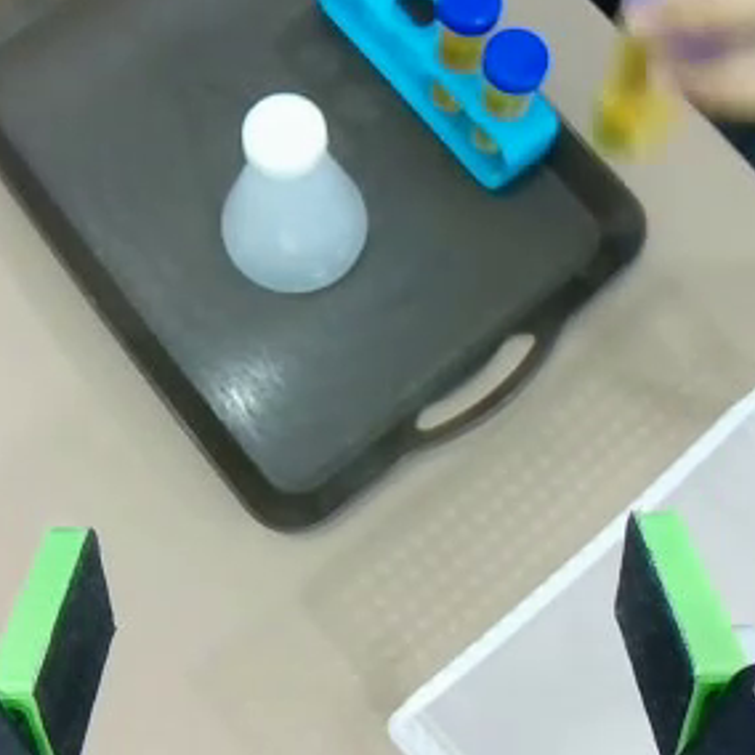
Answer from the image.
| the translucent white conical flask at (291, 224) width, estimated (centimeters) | 7.1 |
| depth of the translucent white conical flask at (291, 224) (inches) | 19.7 |
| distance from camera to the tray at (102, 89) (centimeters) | 59.4 |
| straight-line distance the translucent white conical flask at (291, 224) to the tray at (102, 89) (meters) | 0.182 |
